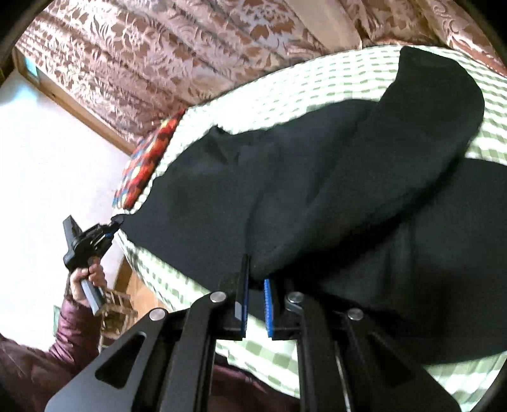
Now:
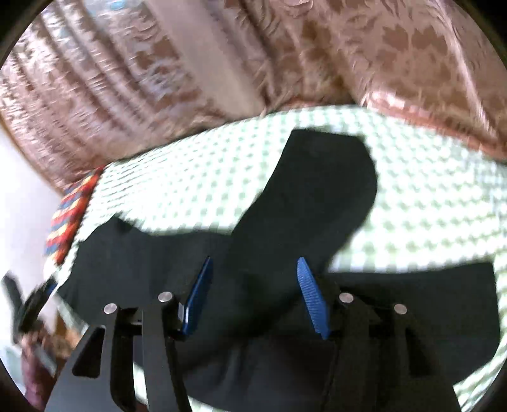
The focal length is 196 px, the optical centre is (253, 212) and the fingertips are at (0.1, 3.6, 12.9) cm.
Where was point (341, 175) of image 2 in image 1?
[452, 88]
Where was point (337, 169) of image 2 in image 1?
[447, 84]
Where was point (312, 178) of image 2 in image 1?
[430, 88]
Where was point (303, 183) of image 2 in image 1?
[424, 90]
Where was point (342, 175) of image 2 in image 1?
[453, 89]
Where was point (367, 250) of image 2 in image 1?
[490, 150]
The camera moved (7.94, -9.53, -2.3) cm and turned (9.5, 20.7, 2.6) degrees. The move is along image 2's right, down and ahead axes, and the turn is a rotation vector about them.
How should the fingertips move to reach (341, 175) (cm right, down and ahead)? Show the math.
In image 1: (452, 88)
Lens distortion: too large to triangulate
Depth by eye ≈ 23.9 cm
Right of the camera ≈ 11.8 cm
Down from the camera ≈ -5.0 cm
From the fingertips = (right, down, depth) − fingertips = (11.8, -5.0, 23.9) − (0.1, 3.6, 12.9) = (11.7, -8.6, 11.0) cm
Between the fingers? no
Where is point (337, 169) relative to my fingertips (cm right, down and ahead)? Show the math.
In image 1: (447, 84)
Lens distortion: too large to triangulate
Depth by eye ≈ 24.8 cm
Right of the camera ≈ 11.7 cm
Down from the camera ≈ -6.0 cm
From the fingertips = (right, down, depth) − fingertips = (11.7, -6.0, 24.8) − (0.1, 3.6, 12.9) = (11.6, -9.6, 11.9) cm
Between the fingers? no
